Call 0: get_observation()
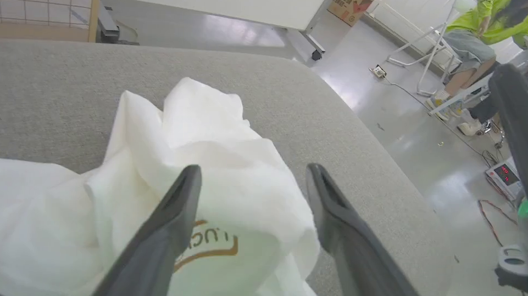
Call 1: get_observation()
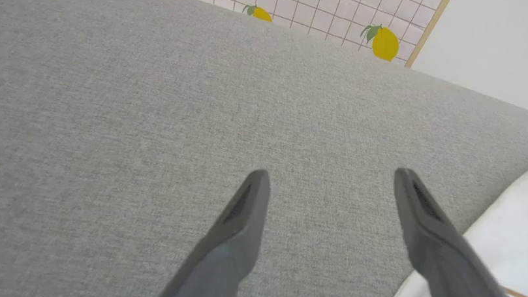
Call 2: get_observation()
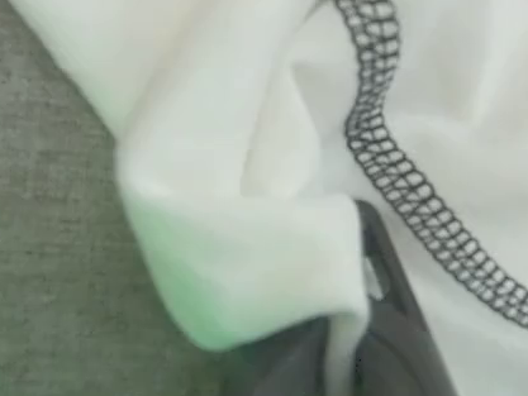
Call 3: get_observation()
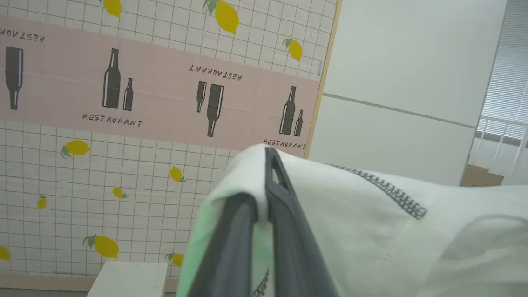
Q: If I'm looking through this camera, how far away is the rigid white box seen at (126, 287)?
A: 0.717m.
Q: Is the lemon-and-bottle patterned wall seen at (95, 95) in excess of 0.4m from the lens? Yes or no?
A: Yes.
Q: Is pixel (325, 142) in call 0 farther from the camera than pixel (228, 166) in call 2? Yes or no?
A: Yes.
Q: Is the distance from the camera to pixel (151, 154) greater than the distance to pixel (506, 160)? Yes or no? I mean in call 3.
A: No.
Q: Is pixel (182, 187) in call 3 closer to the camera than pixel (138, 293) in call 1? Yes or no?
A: No.
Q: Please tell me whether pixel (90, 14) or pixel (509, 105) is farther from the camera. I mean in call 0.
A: Pixel (90, 14).
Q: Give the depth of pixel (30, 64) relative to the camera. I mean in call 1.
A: 0.206m.
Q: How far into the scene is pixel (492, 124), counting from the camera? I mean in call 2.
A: 0.110m.
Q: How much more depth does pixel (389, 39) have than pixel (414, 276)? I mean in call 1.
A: 0.681m.
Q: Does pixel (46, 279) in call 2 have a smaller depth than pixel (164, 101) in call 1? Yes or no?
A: Yes.
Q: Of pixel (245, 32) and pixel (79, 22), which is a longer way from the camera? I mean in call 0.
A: Pixel (245, 32).
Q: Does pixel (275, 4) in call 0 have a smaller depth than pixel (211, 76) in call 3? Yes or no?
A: No.
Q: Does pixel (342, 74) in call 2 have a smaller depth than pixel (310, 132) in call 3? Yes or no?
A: Yes.
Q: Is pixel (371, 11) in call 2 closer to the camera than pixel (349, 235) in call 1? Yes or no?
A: Yes.
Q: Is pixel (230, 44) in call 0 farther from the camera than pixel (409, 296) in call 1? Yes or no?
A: Yes.
